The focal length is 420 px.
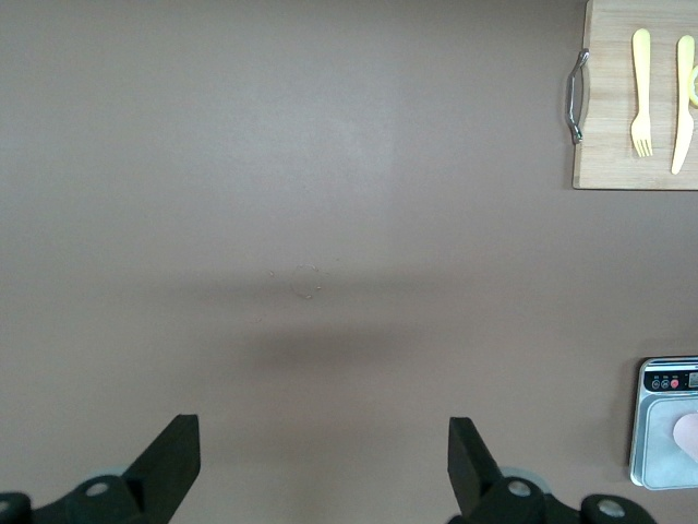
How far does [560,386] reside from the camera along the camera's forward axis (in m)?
0.624

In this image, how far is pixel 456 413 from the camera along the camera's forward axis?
61.7 cm

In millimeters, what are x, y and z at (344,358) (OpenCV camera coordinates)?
(-12, 128, 590)

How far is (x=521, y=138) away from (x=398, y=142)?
0.167 meters

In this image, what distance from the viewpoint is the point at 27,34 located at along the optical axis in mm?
494

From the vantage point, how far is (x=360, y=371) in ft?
1.952

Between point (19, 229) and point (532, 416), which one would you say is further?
point (532, 416)

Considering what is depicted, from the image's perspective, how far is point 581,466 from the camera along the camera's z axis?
2.127 feet

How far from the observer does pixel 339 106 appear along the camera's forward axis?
0.537 meters

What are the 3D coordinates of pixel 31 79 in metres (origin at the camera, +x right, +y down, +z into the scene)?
(-0.385, -0.224, 0.502)

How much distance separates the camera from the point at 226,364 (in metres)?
0.577

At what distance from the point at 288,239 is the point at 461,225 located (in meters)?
0.234

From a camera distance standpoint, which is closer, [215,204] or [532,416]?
[215,204]

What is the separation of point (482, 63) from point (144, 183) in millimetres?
460

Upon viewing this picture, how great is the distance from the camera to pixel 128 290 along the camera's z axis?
1.809 ft

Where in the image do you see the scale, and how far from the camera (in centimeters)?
(665, 437), 61.6 centimeters

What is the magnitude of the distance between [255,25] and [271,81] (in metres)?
0.067
